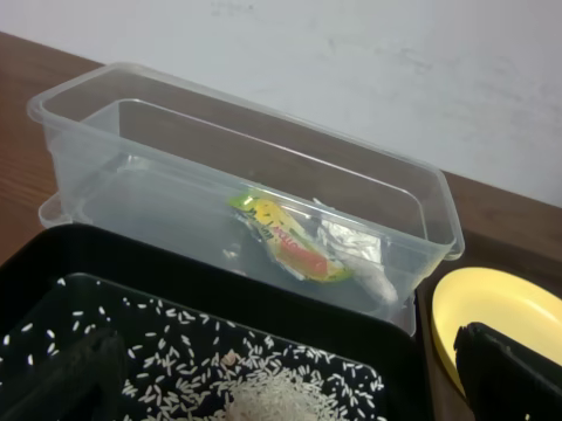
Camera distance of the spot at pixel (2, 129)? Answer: around 40.7 cm
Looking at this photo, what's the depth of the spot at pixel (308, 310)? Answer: around 27.2 cm
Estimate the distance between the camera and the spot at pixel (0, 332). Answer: around 23.2 cm
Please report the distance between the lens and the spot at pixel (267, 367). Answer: around 26.0 cm
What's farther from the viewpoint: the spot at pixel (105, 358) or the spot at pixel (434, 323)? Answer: the spot at pixel (434, 323)
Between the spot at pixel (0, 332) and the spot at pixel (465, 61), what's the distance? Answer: around 58.4 cm
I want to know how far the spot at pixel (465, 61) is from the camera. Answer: around 51.7 cm
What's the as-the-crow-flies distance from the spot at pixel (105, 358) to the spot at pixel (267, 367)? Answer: around 19.0 cm
